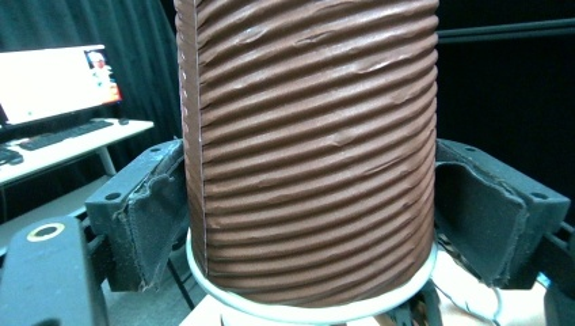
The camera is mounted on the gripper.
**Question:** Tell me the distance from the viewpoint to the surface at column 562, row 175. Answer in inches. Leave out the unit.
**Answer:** 33.6

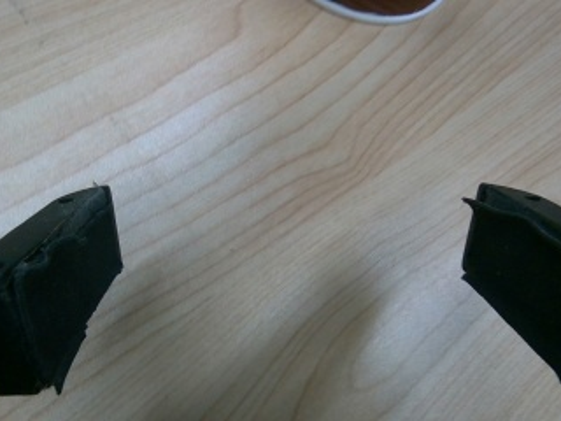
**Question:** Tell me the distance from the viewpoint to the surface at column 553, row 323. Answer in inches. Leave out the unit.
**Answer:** 2.8

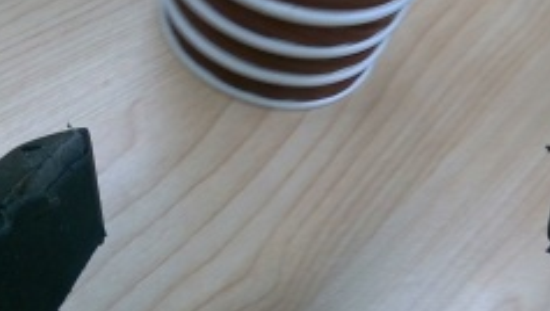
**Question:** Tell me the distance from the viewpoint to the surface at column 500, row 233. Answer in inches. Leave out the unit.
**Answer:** 7.0

